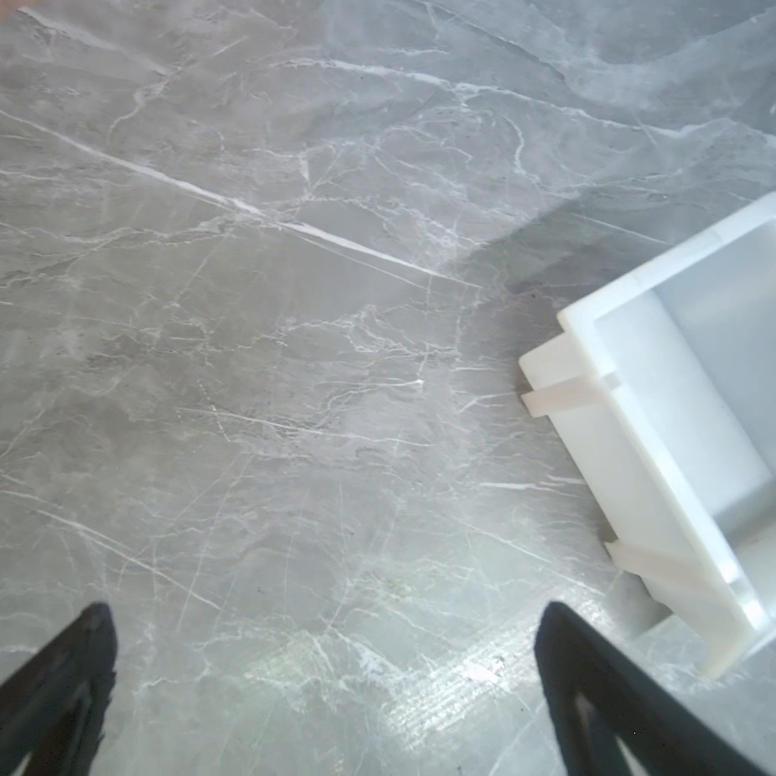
the white bin at pixel (768,456) forward offset from the jaw tips along the gripper's axis: 145 mm
the white bin at pixel (768,456) sideways correction: Right 258 mm
